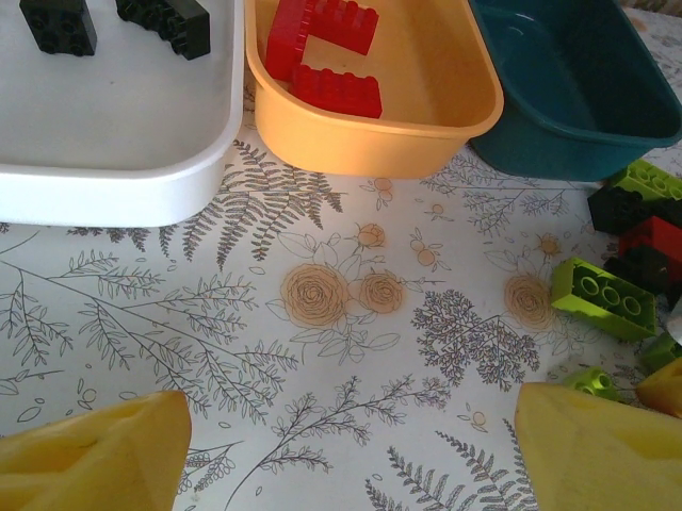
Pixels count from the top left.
the orange container at pixel (429, 63) left-right offset from the jaws ... Right 2.7 in.
the red lego at pixel (325, 89) left or right of hand ... Left.
the orange container at pixel (429, 63) along-axis offset from fingertips ... 12.3 in.
fingertip-to-green brick at pixel (619, 308) lateral offset ... Right 7.1 in.
TCP to the green brick at pixel (619, 308) along tool axis ... 6.4 in.
